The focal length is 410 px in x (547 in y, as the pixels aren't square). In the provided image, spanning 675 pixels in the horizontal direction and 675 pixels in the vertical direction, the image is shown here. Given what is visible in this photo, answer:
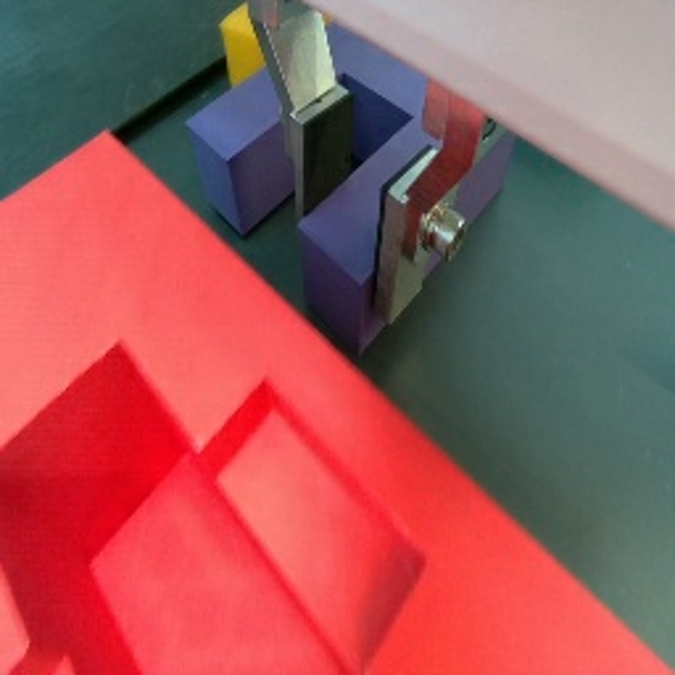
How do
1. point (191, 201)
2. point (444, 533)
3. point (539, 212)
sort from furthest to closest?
point (191, 201) > point (539, 212) > point (444, 533)

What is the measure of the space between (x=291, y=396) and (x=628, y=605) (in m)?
0.10

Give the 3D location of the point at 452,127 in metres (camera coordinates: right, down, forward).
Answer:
(0.031, -0.040, 0.103)

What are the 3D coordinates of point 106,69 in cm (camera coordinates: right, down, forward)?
(-12.0, -10.9, 21.9)

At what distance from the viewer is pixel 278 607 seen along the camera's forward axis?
10.7cm

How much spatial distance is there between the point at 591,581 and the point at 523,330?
6.6 centimetres

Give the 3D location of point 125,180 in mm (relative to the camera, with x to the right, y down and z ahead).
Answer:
(-60, -35, 120)

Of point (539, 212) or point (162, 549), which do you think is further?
point (539, 212)

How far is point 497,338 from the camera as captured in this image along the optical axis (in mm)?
152

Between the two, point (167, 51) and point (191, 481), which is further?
point (167, 51)

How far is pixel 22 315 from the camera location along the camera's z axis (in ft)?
0.32

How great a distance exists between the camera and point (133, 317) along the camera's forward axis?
0.10 meters

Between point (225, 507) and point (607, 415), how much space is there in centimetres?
12.4

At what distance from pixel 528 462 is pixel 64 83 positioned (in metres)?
0.25

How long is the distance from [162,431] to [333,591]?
0.07 metres

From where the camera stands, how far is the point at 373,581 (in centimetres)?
7.5

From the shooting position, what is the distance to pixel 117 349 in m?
0.09

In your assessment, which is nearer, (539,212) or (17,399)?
(17,399)

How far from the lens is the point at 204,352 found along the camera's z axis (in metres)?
0.09

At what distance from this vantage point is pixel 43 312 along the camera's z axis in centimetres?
9.9

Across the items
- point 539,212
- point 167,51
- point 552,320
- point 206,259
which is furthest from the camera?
point 167,51

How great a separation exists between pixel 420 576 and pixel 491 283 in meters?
0.12

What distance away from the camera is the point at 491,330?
15.4 cm
